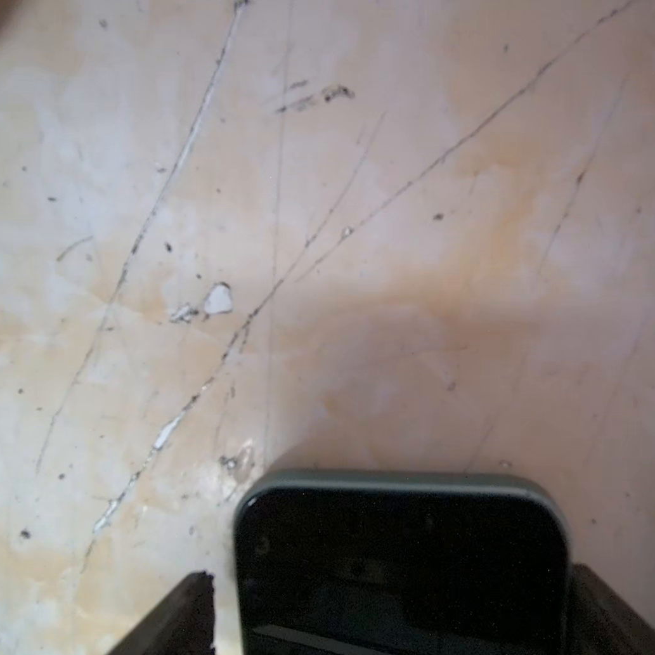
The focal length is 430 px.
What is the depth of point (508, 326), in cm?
9.1
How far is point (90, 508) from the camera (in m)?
0.106
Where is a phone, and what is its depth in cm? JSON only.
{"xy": [402, 649], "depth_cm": 9.4}
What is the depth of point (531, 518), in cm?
8.6
